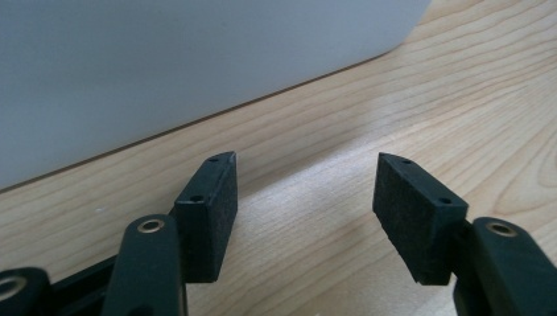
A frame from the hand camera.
Give me the range from the camera to the spot at pixel (458, 237). Answer in metres. Answer: About 0.068 m.
Estimate the distance that separates the spot at pixel (140, 114) and the spot at pixel (375, 132). Answer in metres. Answer: About 0.102 m.
Tell me which of the spot at pixel (419, 45) and the spot at pixel (527, 218) sits nearer to the lens. Answer: The spot at pixel (527, 218).
Tell me how far into the scene the spot at pixel (234, 25) sits, measured from the camera. Answer in metres. Answer: About 0.091 m.
need distance the spot at pixel (234, 25) to the spot at pixel (527, 218)
Answer in metres. Answer: About 0.142 m.
